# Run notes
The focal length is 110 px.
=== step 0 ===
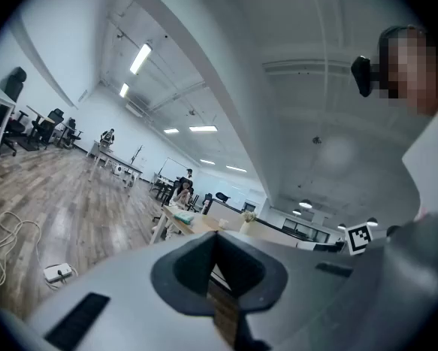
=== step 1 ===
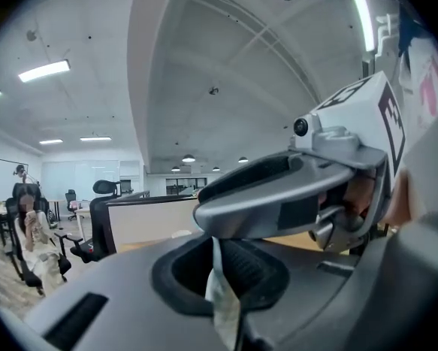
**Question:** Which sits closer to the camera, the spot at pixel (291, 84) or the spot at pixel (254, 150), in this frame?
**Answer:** The spot at pixel (291, 84).

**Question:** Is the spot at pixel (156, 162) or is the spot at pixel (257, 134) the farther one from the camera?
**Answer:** The spot at pixel (156, 162).

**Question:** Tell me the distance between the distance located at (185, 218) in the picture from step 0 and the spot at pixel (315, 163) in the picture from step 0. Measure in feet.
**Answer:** 15.8 feet.

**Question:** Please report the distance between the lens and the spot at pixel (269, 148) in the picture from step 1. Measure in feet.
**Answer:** 19.8 feet.

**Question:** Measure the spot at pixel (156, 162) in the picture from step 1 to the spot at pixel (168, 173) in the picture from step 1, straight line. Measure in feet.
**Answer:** 3.6 feet.

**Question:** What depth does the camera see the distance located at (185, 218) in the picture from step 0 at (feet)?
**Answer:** 2.7 feet.

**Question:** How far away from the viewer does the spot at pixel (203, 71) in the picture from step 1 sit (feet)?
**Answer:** 6.6 feet.

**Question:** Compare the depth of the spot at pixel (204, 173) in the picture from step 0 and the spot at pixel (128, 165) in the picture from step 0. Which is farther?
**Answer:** The spot at pixel (204, 173) in the picture from step 0.

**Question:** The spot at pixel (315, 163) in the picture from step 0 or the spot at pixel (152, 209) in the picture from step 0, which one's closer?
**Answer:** The spot at pixel (152, 209) in the picture from step 0.

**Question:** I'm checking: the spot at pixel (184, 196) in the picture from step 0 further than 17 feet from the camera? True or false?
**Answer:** False.

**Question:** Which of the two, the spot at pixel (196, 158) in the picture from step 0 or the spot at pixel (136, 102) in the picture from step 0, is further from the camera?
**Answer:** The spot at pixel (196, 158) in the picture from step 0.

